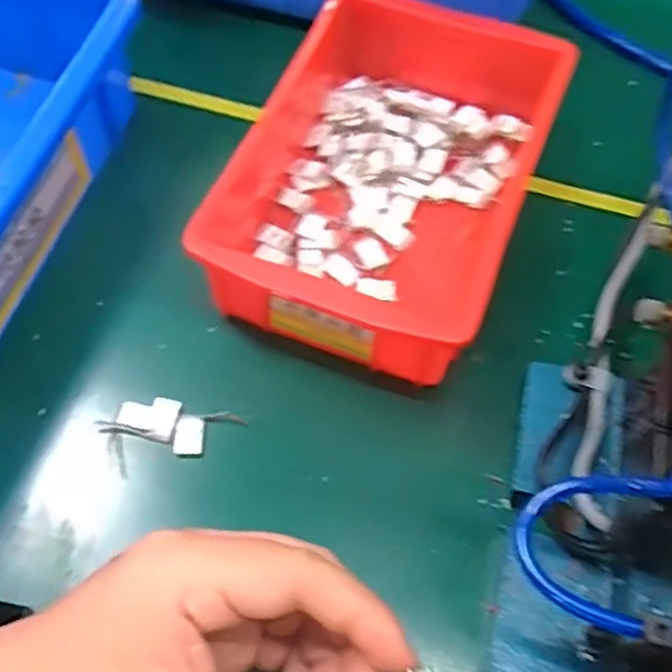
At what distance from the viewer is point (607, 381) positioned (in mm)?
331

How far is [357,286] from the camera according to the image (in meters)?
0.373

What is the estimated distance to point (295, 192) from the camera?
398 mm

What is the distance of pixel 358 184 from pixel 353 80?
76 millimetres

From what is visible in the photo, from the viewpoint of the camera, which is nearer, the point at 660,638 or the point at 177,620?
the point at 177,620

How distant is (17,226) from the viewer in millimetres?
337

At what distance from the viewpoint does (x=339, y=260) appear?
1.241ft

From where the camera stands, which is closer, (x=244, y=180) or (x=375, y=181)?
(x=244, y=180)

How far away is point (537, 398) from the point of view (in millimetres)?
335

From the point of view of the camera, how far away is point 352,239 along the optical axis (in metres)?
0.385

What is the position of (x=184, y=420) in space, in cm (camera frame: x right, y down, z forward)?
(-7.2, 4.0, 33.8)

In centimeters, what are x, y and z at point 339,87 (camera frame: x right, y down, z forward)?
(0.1, -14.6, 43.5)

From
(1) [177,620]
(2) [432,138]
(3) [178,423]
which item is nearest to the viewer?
(1) [177,620]

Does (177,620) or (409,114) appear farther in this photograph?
(409,114)

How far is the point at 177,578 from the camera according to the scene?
210mm

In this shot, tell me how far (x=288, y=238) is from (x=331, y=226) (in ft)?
0.079

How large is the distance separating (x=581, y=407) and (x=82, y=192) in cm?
27.9

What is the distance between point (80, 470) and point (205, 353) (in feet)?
0.328

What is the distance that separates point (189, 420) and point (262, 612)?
142 mm

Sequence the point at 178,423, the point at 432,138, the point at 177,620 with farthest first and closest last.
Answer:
the point at 432,138
the point at 178,423
the point at 177,620

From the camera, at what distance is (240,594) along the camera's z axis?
20.9 centimetres

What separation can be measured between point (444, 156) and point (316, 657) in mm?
276

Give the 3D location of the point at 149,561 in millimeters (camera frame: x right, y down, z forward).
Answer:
(-58, 70, 217)
